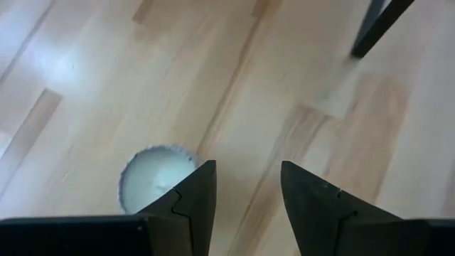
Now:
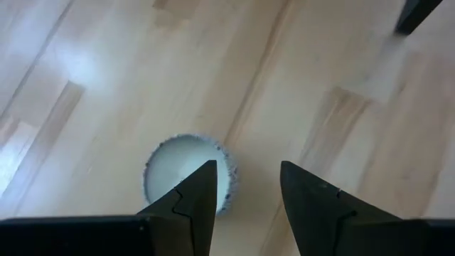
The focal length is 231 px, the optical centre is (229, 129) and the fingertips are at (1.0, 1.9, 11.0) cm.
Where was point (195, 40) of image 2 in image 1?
[173, 55]
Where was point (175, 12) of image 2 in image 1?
[153, 27]
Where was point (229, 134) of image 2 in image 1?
[201, 145]
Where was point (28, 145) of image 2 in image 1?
[3, 149]
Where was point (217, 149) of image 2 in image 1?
[188, 160]
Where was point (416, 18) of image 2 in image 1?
[368, 43]
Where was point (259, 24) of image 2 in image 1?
[232, 43]
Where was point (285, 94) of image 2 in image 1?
[254, 108]
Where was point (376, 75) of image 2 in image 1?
[333, 94]
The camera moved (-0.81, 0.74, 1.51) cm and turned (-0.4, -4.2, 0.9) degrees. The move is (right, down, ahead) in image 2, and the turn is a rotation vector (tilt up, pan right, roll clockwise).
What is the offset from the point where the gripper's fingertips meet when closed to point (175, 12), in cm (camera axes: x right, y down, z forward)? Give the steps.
Match in image 1: (153, 27)
Lens distortion: small
With the camera's turn undone = (153, 27) rotated by (0.4, 4.2, -0.9) degrees = (170, 28)
Shift in y = 28 − 12 = 16 px
Pixels from centre = 28 − 129 = -101 px
Depth = (focal length × move down − pixels from centre × move ahead) / shift = (231 × 0.74 − (-101) × 1.51) / 16 = (170.94 − (-152.51)) / 16 = 323.45 / 16 = 20.2 cm
Right of the camera ≈ -4.8 cm
Down from the camera ≈ -10.4 cm
From the fingertips = (right, down, depth) − fingertips = (-4.8, -10.4, 20.2) − (1.0, 1.9, 11.0) = (-5.8, -12.3, 9.2) cm
Between the fingers? no
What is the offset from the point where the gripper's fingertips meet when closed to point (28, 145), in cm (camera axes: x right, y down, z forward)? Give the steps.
Match in image 1: (3, 149)
Lens distortion: small
With the camera's turn undone = (3, 149) rotated by (0.4, 4.2, -0.9) degrees = (34, 149)
Shift in x = 34 − 28 = 6 px, too small to triangulate
Estimated depth ≈ 20.8 cm
Right of the camera ≈ -18.3 cm
Down from the camera ≈ 1.4 cm
From the fingertips = (right, down, depth) − fingertips = (-18.3, 1.4, 20.8) − (1.0, 1.9, 11.0) = (-19.3, -0.5, 9.8) cm
Between the fingers? no
